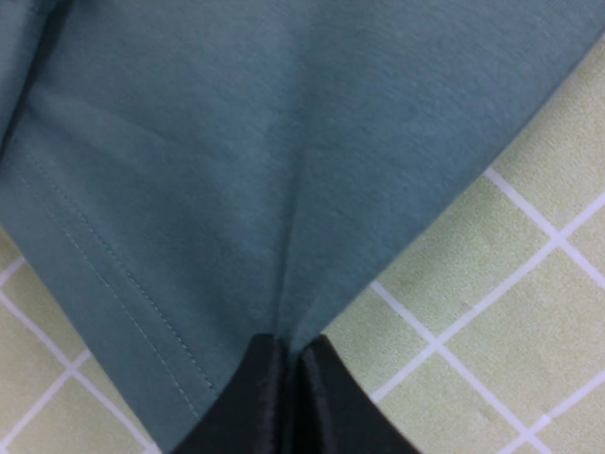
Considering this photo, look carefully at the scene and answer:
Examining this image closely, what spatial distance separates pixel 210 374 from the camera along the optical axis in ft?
0.55

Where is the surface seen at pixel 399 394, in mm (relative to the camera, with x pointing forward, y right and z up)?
(181, 30, -53)

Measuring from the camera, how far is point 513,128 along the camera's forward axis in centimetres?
15.9

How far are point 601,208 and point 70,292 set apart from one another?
15.9 centimetres

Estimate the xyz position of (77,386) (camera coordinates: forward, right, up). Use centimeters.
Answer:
(19.1, -7.7, -5.5)

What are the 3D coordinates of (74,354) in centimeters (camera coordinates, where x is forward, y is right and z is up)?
(18.9, -7.7, -4.3)

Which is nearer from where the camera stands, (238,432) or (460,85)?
(238,432)

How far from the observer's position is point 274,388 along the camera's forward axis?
9.1cm

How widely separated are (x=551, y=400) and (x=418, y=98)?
10.0cm

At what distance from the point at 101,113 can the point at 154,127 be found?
1.7cm

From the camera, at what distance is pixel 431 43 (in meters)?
0.15

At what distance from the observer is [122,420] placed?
0.626 ft

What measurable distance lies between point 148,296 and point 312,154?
6.5cm

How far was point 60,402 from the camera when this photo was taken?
19.3 cm

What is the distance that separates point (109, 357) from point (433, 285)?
0.10m

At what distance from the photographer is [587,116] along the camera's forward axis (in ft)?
0.53

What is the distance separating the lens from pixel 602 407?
175mm

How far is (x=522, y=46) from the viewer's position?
0.15 meters

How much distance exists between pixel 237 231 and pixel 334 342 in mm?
49

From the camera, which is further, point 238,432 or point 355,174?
point 355,174

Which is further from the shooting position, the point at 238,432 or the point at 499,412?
the point at 499,412
